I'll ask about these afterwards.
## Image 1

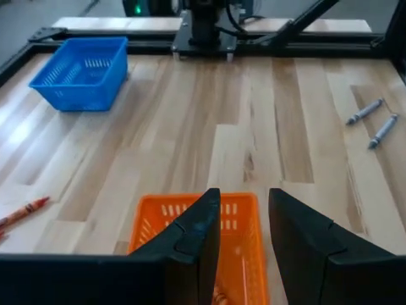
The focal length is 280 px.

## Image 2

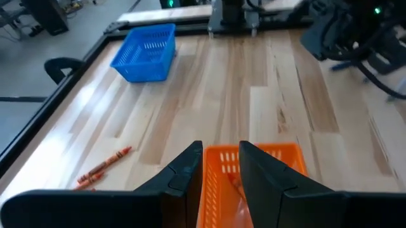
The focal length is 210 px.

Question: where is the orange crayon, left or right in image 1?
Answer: Left.

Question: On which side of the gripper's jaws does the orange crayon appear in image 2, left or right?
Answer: Left.

